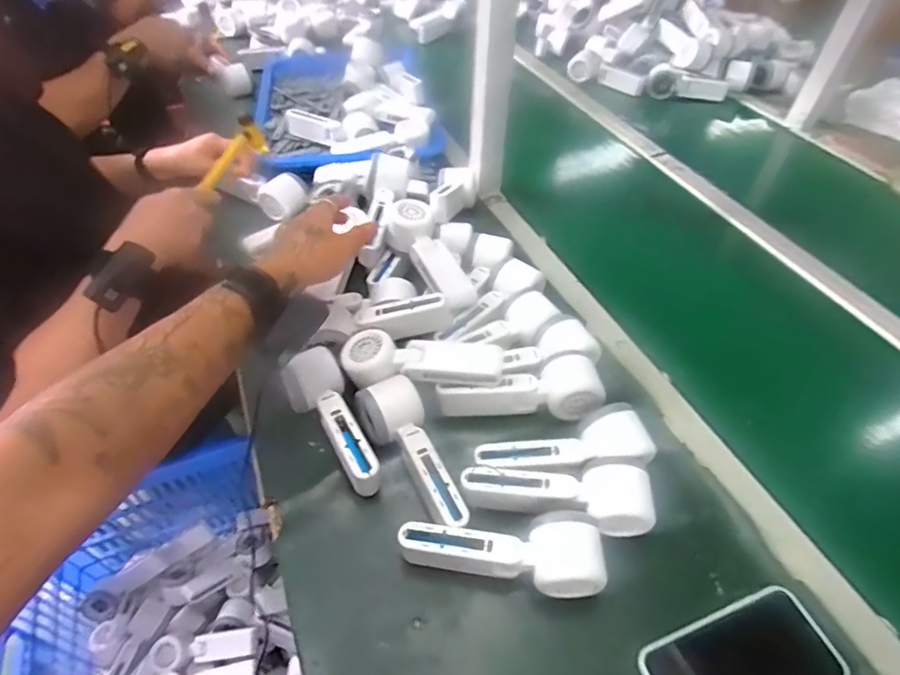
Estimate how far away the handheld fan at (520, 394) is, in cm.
53.0
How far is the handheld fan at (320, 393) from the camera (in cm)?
50.8
